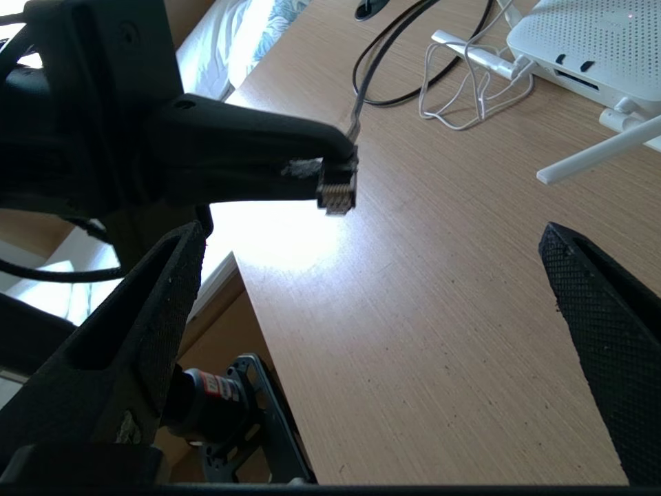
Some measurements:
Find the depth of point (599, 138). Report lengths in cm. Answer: 37.1 cm
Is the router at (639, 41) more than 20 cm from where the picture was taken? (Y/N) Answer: Y
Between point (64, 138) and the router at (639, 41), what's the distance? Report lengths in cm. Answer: 41.1 cm
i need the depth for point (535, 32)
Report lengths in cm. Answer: 43.0 cm
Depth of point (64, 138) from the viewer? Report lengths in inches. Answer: 6.8 in
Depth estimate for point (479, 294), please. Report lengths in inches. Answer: 15.0 in
